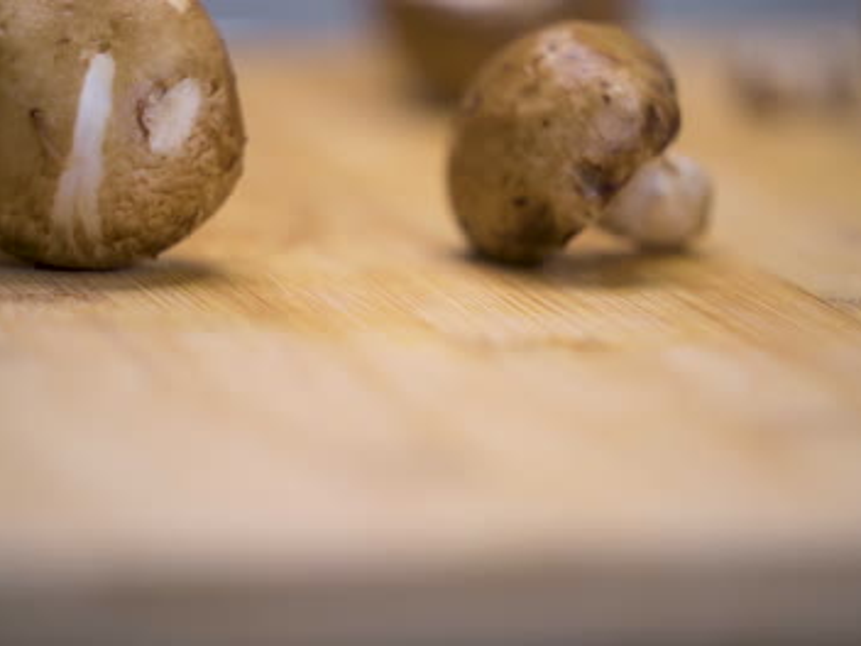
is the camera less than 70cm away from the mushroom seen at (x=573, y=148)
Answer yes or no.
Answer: yes
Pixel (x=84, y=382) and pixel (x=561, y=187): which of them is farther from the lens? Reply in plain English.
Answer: pixel (x=561, y=187)
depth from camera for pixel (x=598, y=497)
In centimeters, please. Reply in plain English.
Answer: 27.3cm, roughly.
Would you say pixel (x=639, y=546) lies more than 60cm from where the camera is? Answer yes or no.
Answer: no
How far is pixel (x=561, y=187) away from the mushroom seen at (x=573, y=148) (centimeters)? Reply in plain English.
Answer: Approximately 0.6cm.
